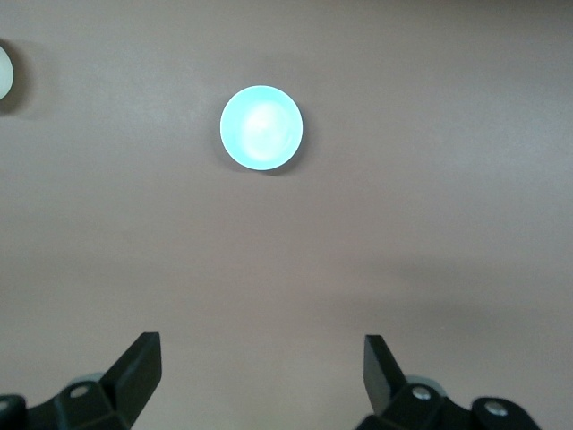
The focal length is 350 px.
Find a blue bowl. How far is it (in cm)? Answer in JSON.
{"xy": [261, 120], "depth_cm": 53.5}
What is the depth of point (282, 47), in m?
0.53
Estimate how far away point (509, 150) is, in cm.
53.8
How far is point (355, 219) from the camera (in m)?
0.56
